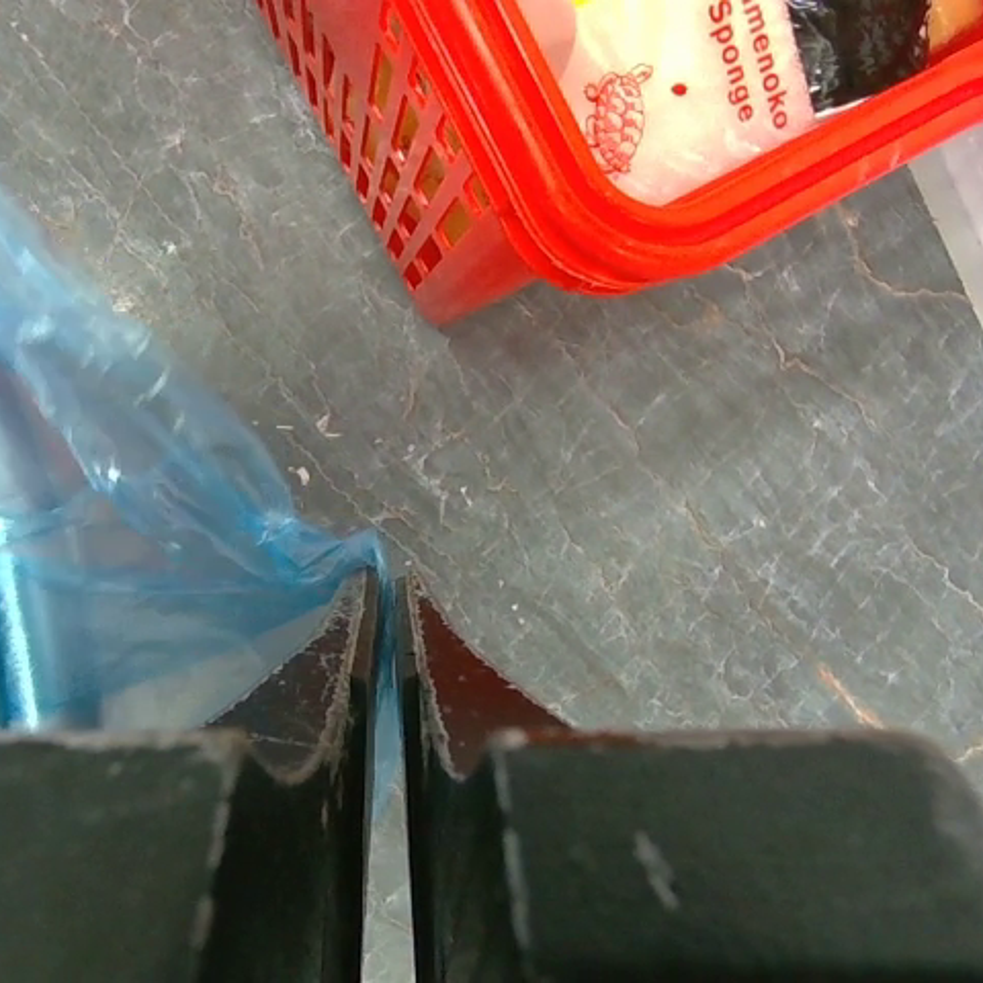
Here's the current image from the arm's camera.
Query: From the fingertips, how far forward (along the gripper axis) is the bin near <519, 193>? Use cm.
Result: around 4.9 cm
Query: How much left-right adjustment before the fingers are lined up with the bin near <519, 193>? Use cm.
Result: 2.4 cm right
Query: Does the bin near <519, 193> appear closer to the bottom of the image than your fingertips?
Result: no
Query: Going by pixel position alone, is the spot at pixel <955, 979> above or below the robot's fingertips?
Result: below
